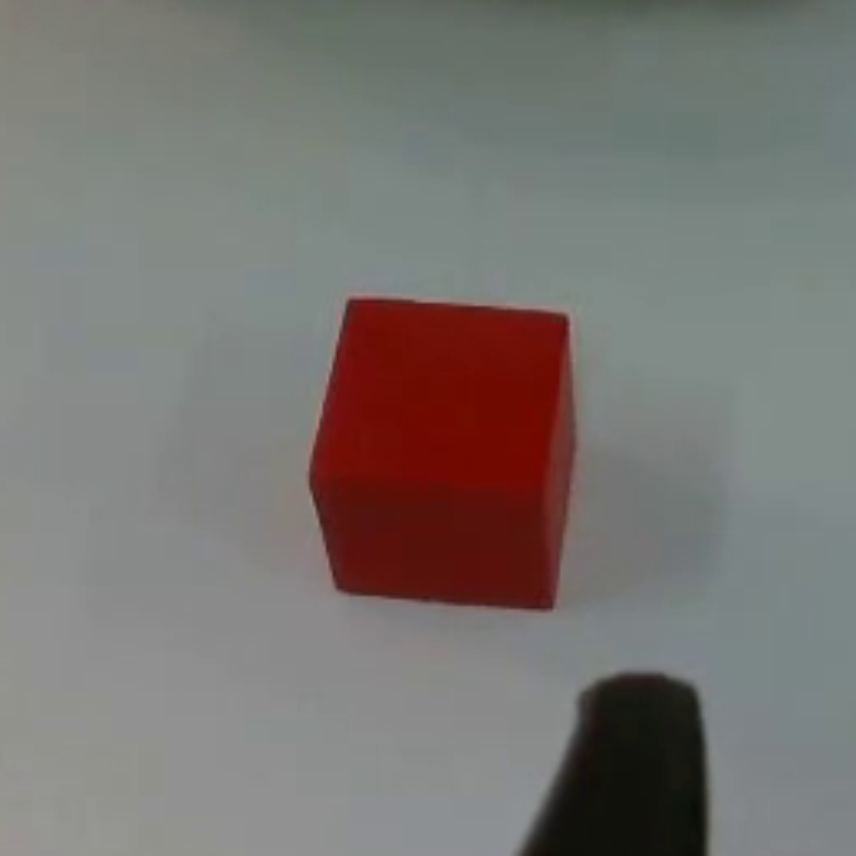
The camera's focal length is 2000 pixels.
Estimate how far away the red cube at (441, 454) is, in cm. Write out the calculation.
Real size ≈ 6.6 cm
Edge pixels: (430, 601), (453, 305)
Size in the image = √((453 - 430)² + (601 - 305)²) = 297 px
Depth = focal length × real size / size in the image = 2000 × 6.6 / 297 = 44.4 cm
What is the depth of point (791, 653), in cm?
43.6
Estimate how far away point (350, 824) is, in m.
0.414
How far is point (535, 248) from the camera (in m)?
0.510
